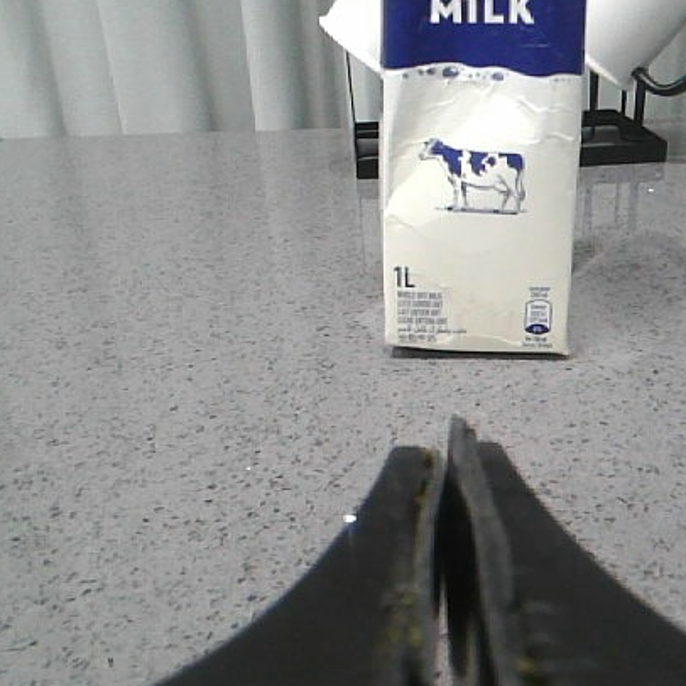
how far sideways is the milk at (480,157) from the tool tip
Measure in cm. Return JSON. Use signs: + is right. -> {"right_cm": 1.8}
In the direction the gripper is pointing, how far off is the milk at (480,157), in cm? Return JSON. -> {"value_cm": 20.1}
